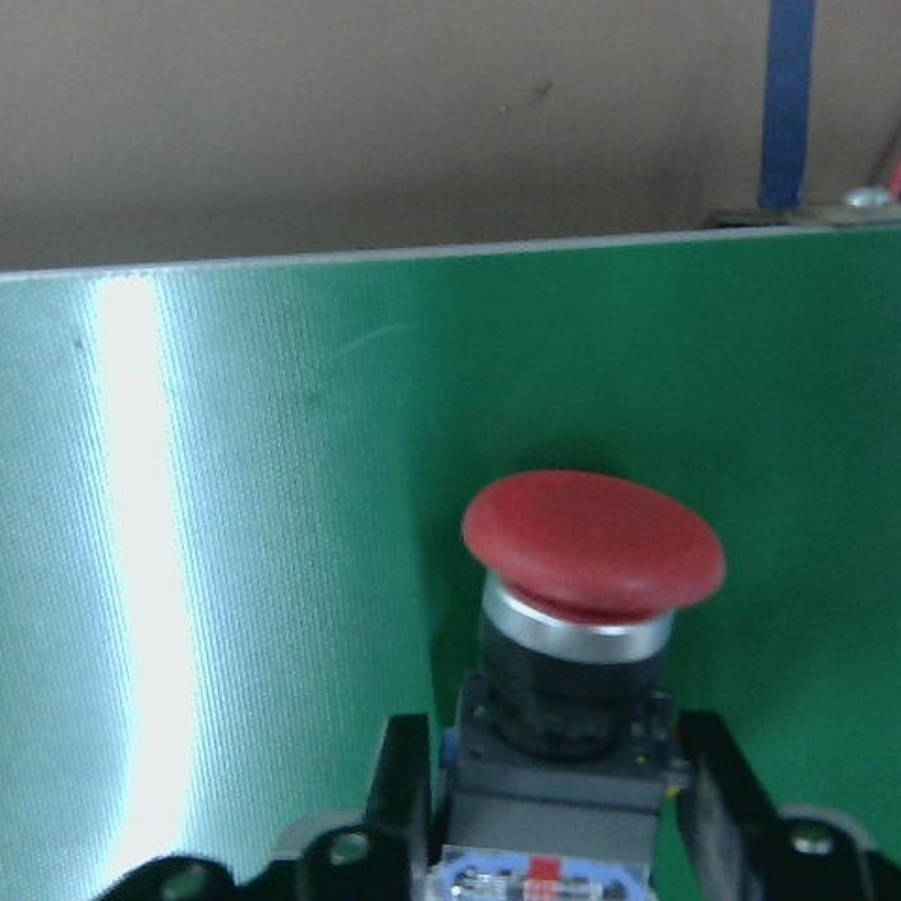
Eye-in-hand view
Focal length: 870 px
What's the physical length of the red button at pixel (594, 549), in centimetres?
3.9 cm, roughly.
